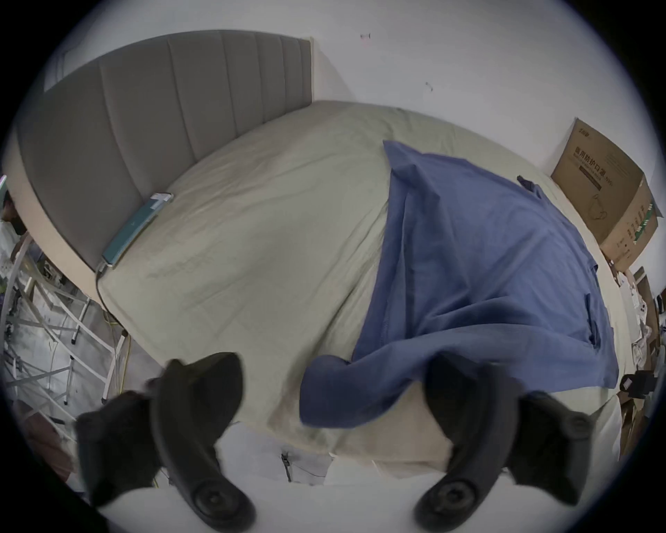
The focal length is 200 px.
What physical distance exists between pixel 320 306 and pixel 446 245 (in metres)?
0.145

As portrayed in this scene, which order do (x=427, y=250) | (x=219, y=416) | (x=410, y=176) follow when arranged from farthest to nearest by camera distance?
(x=410, y=176) → (x=427, y=250) → (x=219, y=416)

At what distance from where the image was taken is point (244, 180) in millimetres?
273

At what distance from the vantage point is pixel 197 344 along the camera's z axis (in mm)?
132

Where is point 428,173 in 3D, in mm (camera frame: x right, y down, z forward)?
(168, -165, 297)

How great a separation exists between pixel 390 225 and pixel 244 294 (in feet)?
0.552

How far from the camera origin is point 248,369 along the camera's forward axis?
125mm

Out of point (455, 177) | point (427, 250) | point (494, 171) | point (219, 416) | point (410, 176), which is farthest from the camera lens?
point (494, 171)

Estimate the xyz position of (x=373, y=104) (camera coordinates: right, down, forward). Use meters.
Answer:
(0.200, -0.808, 0.748)

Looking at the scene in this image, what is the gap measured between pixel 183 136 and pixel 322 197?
35.6 centimetres

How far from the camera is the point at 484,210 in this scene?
0.248 m

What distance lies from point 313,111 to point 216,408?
2.760 ft

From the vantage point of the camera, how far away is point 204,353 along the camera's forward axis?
5.04 inches

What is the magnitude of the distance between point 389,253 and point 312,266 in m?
0.076

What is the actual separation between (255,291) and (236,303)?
20 millimetres

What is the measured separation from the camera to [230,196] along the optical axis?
0.814ft

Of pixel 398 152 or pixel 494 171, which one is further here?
pixel 494 171

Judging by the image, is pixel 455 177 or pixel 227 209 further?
pixel 455 177

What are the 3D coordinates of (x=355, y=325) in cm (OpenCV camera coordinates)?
(1.7, 4.5, 14.9)

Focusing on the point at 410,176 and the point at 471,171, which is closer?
the point at 410,176

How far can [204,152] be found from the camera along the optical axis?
35.1 cm

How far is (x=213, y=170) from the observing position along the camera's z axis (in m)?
0.304

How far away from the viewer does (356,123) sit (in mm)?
471
